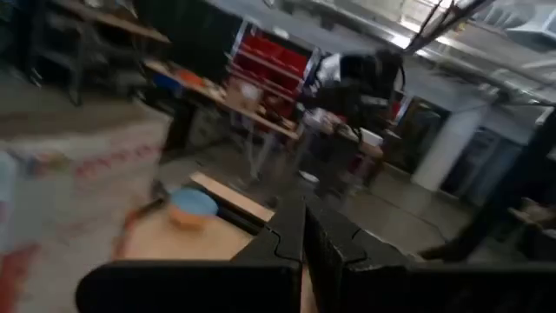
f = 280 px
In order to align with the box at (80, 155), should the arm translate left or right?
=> left
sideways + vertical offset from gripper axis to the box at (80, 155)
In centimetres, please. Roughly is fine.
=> 19cm to the left; 3cm down
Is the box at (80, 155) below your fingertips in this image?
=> no
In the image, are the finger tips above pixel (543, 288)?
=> yes
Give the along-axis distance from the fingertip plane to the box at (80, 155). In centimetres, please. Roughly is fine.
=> 14cm
